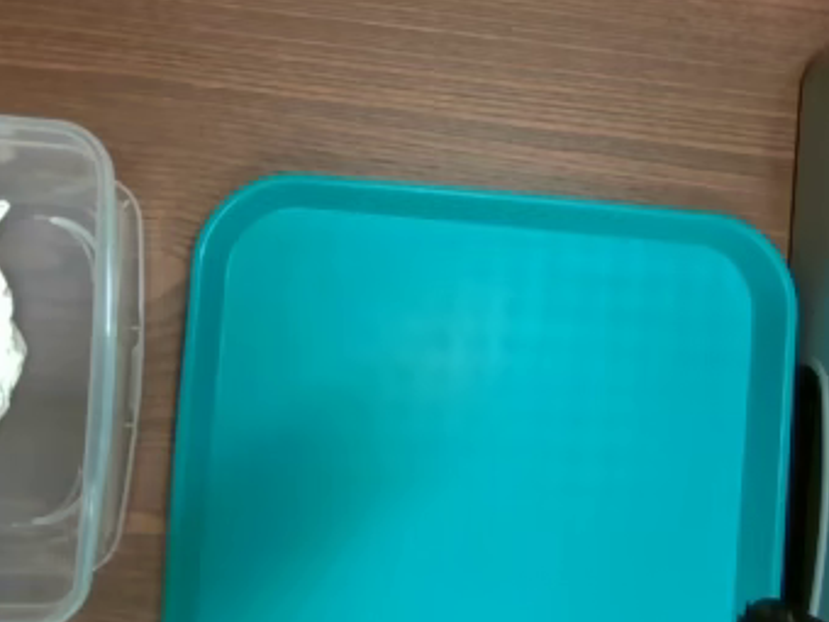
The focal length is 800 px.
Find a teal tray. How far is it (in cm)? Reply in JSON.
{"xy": [483, 415], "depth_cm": 40.1}
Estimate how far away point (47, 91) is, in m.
0.388
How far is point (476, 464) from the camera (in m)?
0.400
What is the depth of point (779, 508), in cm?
39.8
